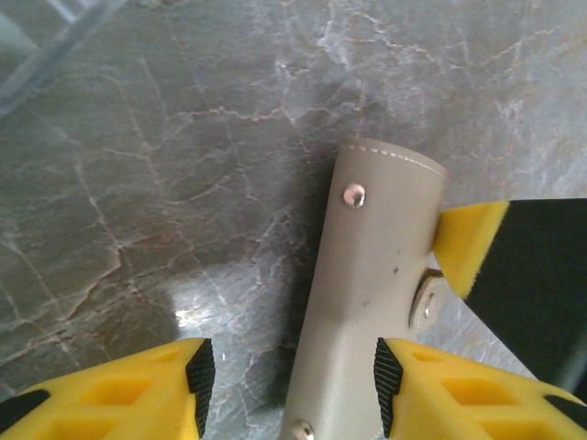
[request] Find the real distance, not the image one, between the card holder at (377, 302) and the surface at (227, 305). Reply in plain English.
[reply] Straight line: 0.045 m.
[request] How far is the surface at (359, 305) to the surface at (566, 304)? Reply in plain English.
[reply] I get 0.058 m.
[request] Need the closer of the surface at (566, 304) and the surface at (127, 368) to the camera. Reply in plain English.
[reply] The surface at (127, 368), by the look of it.
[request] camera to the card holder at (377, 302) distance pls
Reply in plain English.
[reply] It's 0.110 m away.
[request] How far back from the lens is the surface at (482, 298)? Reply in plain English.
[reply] It's about 0.116 m away.
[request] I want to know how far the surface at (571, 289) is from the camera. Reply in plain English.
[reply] The surface at (571, 289) sits about 0.100 m away.
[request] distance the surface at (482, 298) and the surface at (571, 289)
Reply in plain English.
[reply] approx 0.024 m
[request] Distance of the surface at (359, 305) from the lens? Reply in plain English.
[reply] It's roughly 0.108 m from the lens.
